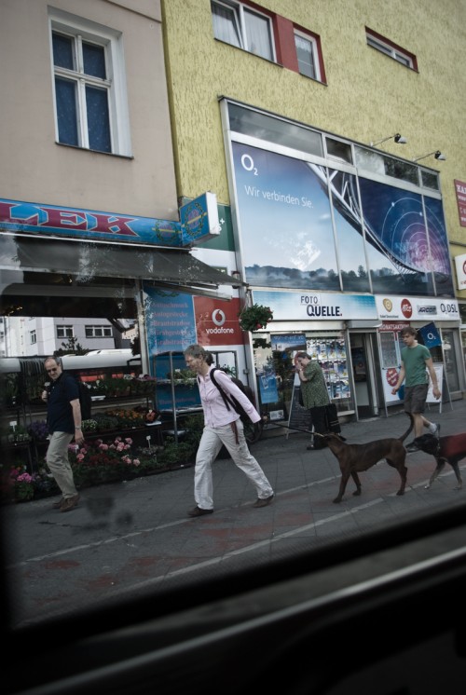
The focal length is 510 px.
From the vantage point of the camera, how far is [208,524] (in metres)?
3.62

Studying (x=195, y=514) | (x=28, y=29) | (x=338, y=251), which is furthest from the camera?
(x=338, y=251)

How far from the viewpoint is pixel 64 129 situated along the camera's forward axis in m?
7.05

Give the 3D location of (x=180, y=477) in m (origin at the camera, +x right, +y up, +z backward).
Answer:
(-0.60, -1.49, -5.79)

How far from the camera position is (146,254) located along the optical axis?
712cm

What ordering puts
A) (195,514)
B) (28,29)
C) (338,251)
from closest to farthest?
(195,514) → (28,29) → (338,251)

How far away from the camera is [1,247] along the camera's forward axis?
18.9ft

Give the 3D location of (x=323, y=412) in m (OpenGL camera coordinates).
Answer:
(1.28, -0.92, -7.16)

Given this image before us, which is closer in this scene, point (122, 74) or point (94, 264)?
point (94, 264)

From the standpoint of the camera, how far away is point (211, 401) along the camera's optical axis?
425 centimetres

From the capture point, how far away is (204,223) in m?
7.13

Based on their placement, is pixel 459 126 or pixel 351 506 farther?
pixel 459 126

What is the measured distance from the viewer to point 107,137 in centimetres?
749

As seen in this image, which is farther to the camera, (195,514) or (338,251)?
(338,251)

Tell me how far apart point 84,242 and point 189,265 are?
150 cm

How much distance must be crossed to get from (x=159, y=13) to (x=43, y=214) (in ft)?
13.2

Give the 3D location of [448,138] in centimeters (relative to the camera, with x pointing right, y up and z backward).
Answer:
(571, 554, -1341)

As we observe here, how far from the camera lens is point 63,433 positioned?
15.4 ft

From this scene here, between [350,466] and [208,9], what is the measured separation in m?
8.23

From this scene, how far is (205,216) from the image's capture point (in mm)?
7125

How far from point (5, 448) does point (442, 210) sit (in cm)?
1427

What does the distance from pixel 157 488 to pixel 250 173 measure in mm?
5851

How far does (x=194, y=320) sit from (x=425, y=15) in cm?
634
